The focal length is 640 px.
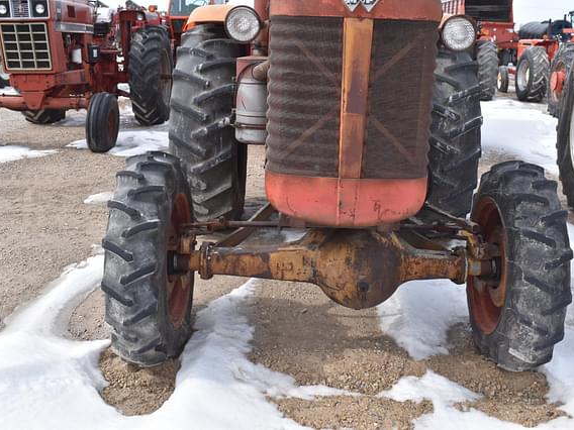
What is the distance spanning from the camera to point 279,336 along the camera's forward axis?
3.33 metres

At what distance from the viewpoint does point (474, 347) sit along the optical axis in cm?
321

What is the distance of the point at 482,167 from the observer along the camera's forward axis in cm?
742

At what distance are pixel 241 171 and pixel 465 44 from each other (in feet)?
7.55

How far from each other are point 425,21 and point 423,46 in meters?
0.09

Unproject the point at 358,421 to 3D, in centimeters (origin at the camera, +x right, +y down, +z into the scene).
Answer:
(28, 83, 258)

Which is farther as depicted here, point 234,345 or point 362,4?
point 234,345

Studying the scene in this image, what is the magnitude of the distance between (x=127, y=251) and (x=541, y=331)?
176 cm

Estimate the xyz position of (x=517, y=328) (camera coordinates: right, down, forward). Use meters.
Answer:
(0.99, 0.49, 2.77)

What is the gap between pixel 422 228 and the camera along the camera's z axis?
315 cm

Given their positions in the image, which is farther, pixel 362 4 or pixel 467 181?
pixel 467 181

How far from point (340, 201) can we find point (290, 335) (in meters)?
1.14

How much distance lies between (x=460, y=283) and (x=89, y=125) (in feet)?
19.7

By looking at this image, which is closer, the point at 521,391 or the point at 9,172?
the point at 521,391

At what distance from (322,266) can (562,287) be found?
1004 mm

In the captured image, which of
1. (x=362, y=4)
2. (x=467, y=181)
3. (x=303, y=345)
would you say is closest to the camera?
(x=362, y=4)

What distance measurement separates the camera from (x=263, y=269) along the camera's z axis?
2.88 m

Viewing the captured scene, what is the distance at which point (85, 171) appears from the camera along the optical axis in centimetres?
716

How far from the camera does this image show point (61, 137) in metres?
9.32

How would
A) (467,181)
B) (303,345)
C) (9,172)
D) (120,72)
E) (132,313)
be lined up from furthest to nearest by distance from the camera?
(120,72), (9,172), (467,181), (303,345), (132,313)

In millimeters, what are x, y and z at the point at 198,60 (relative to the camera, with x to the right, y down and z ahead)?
(-570, -1001, 4160)

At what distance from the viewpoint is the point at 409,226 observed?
304 cm

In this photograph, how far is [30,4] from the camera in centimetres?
805
